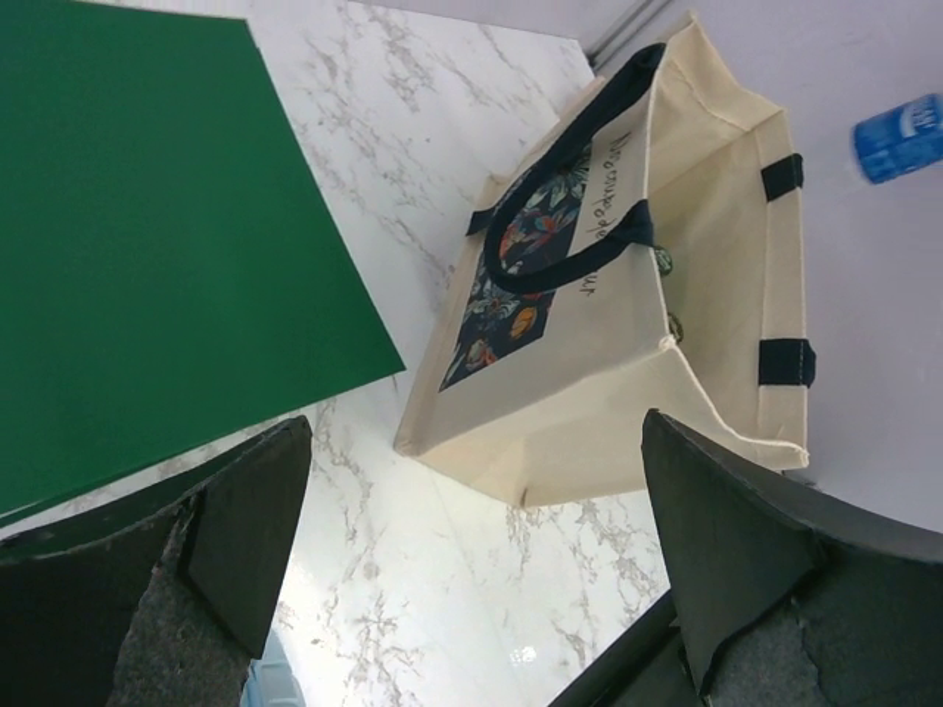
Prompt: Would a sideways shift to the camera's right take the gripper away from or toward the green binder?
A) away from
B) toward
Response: A

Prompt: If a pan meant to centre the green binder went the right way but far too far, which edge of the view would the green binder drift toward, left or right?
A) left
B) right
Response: B

